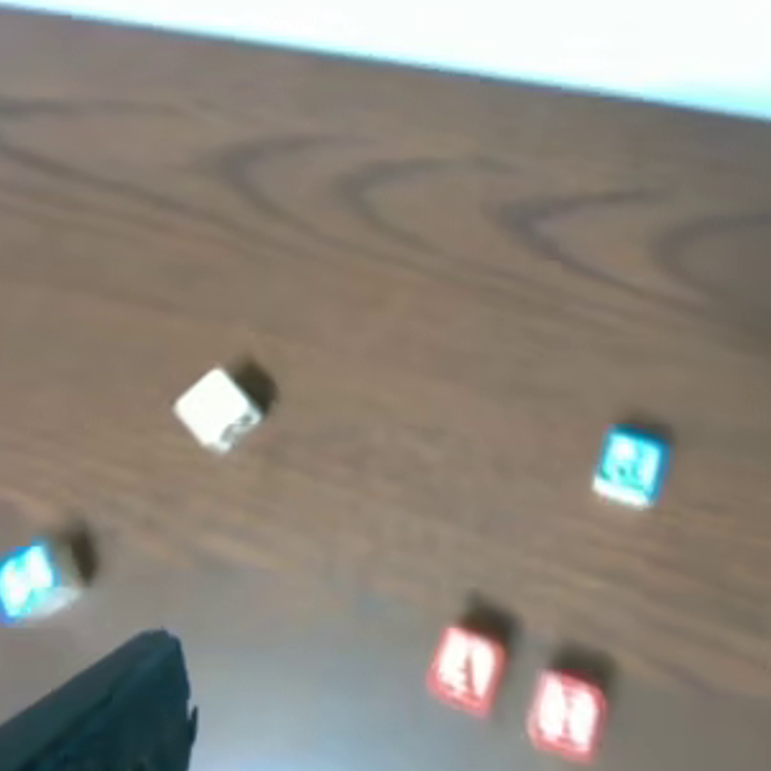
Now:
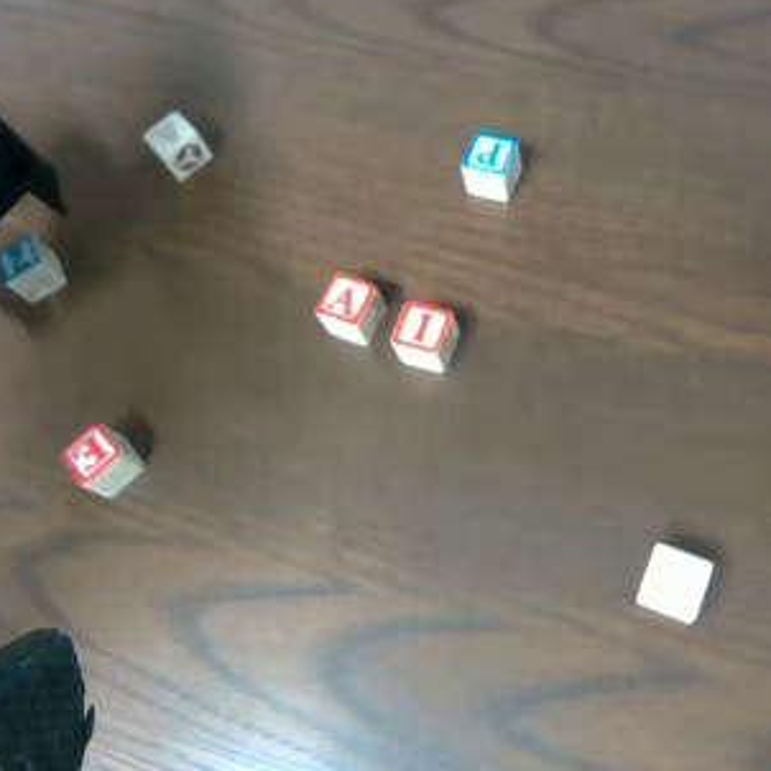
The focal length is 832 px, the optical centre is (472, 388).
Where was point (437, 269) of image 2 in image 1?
[567, 599]
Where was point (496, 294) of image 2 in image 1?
[644, 640]
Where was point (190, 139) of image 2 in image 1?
[236, 409]
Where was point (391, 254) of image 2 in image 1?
[507, 574]
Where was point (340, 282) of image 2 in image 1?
[455, 638]
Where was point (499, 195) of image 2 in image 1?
[637, 499]
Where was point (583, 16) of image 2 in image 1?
[717, 245]
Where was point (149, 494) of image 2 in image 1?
out of view
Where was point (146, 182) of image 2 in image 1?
[182, 451]
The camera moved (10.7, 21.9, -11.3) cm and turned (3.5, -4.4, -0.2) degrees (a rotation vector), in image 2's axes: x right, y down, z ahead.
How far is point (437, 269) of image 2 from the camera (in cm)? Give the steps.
Same point in image 1: (567, 599)
Lens distortion: small
Corrected for the turn = (567, 599) rotated by (-3.5, 4.4, 0.2) degrees = (634, 657)
Disparity in y = 657 - 269 = 388 px
Pixels from centre = 657 - 388 = 269 px
Depth = (focal length * move down - pixels from centre * move ahead) / disparity = (832 * 21.9 - 269 * (-11.3)) / 388 = (18220.8 - (-3039.7)) / 388 = 21260.5 / 388 = 54.8 cm
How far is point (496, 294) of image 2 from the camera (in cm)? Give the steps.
Same point in image 1: (644, 640)
Lens distortion: small
Corrected for the turn = (644, 640) rotated by (-3.5, 4.4, 0.2) degrees = (715, 703)
Disparity in y = 703 - 294 = 409 px
Pixels from centre = 703 - 388 = 315 px
Depth = (focal length * move down - pixels from centre * move ahead) / disparity = (832 * 21.9 - 315 * (-11.3)) / 409 = (18220.8 - (-3559.5)) / 409 = 21780.3 / 409 = 53.3 cm
